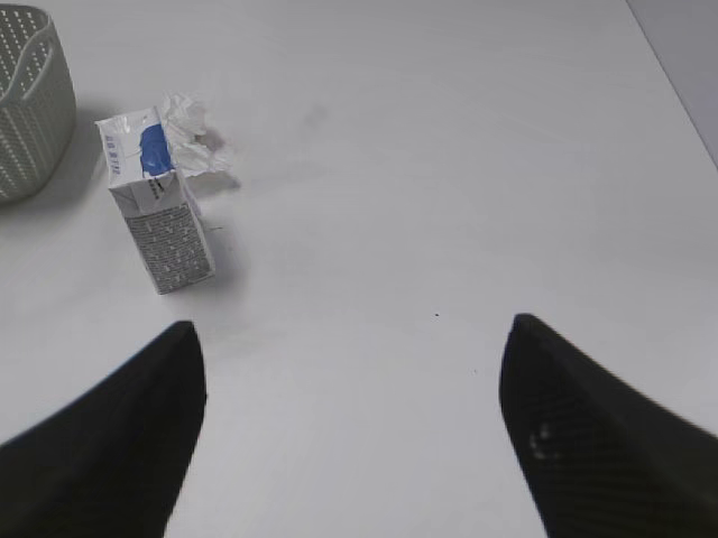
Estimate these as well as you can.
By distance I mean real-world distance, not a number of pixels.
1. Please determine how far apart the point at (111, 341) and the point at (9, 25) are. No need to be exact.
About 286 mm.
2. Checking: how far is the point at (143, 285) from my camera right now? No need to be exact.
About 380 mm.
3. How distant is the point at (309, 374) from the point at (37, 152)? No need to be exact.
About 262 mm.
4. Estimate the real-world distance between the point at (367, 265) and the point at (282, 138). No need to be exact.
About 153 mm.
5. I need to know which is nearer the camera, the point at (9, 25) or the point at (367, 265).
The point at (367, 265).
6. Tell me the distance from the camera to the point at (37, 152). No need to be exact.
About 406 mm.
